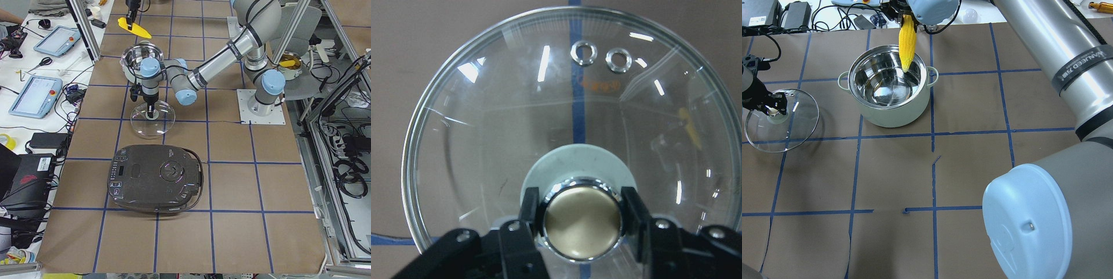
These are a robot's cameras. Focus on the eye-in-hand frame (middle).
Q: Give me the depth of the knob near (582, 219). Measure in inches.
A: roughly 5.4 inches
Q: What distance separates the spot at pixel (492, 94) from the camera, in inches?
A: roughly 8.3 inches
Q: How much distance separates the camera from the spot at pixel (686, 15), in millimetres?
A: roughly 211 millimetres
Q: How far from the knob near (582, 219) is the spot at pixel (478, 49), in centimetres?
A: roughly 13.9 centimetres
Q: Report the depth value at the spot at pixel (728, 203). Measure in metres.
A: roughly 0.211 metres
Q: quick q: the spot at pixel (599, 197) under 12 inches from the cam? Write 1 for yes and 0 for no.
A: 1
